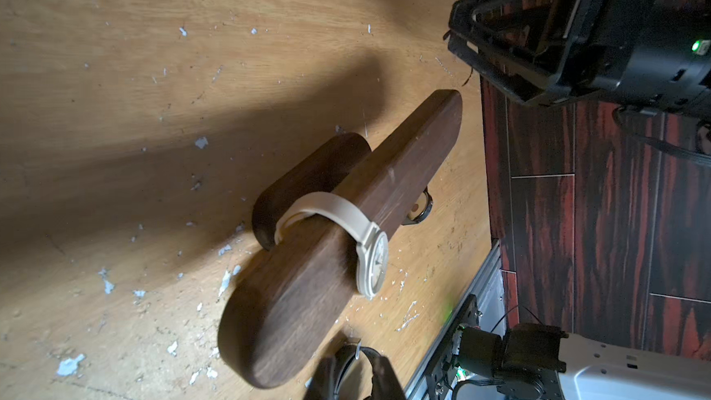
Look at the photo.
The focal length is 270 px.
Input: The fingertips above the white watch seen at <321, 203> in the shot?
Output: no
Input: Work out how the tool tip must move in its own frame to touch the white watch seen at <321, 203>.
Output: left by 1.3 centimeters, up by 3.3 centimeters, forward by 5.7 centimeters
